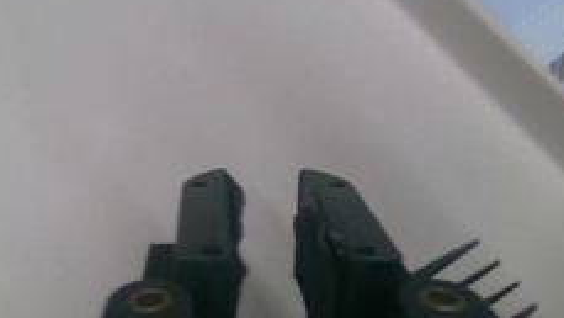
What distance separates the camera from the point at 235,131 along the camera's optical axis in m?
0.148

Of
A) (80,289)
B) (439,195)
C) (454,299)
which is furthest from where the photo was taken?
(439,195)

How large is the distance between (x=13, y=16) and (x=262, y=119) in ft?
0.269

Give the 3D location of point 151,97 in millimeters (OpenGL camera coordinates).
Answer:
(-37, 17, -149)

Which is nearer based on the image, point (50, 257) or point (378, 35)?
point (50, 257)

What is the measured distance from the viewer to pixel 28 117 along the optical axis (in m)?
0.142

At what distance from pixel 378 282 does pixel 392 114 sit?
0.085 m

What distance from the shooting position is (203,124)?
0.147 m

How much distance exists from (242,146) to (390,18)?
62 mm

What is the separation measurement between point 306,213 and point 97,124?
7.6 cm

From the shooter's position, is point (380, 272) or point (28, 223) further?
point (28, 223)

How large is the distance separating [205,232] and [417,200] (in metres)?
0.079

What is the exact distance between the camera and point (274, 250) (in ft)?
0.444

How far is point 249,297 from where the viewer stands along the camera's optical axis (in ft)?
0.426

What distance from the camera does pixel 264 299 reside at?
0.130m

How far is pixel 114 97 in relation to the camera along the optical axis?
0.148 metres

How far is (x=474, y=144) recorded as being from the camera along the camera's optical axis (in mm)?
154

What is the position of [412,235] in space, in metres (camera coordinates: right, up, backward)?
(0.033, -0.020, -0.142)

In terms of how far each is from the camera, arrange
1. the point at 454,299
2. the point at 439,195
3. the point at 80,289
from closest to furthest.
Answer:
the point at 454,299
the point at 80,289
the point at 439,195

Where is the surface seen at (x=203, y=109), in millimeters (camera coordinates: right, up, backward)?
(-22, 14, -149)

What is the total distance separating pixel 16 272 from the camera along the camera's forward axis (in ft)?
0.410

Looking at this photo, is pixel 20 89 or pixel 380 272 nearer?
pixel 380 272

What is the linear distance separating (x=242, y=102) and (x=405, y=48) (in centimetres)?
5.2
